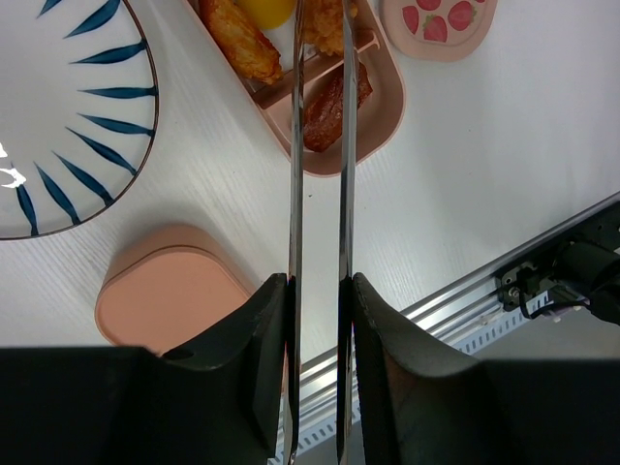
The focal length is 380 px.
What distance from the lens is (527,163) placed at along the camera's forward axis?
1.323 feet

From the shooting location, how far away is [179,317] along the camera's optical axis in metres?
0.29

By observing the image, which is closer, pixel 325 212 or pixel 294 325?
pixel 294 325

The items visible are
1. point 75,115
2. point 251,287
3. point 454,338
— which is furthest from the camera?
point 454,338

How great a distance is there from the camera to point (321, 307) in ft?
1.30

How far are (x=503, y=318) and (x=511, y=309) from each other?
1.9cm

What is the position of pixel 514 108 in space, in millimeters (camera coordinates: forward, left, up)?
(366, -195, 121)

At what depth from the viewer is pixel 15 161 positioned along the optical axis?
0.812 feet

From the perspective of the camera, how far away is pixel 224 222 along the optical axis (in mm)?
321

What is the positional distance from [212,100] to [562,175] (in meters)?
0.39

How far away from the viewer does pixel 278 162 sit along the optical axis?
1.027 feet

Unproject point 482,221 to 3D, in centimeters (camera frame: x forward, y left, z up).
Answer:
(41.9, -18.7, 1.3)

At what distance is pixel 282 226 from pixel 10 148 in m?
0.20

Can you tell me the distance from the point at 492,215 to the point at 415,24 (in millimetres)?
226

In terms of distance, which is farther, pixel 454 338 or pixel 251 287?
pixel 454 338

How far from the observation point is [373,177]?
1.145 feet

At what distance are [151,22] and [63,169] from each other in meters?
0.12

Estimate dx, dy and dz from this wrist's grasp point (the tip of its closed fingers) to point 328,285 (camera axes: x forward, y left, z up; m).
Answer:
(0.238, -0.013, -0.034)

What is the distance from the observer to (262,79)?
0.25 meters

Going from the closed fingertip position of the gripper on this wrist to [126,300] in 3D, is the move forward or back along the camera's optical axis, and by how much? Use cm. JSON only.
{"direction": "forward", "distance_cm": 12.2}

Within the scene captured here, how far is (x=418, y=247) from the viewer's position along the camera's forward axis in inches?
15.92

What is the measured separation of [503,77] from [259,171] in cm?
24.2

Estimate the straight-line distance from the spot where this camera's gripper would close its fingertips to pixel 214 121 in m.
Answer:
0.18

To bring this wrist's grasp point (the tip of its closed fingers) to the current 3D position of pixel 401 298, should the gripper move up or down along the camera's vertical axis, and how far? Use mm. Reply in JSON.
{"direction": "down", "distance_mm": 56}

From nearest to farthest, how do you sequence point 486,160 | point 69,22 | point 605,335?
point 69,22 → point 486,160 → point 605,335

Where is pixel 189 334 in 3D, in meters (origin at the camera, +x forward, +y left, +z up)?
(0.302, 0.101, -0.081)

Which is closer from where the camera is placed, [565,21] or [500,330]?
[565,21]
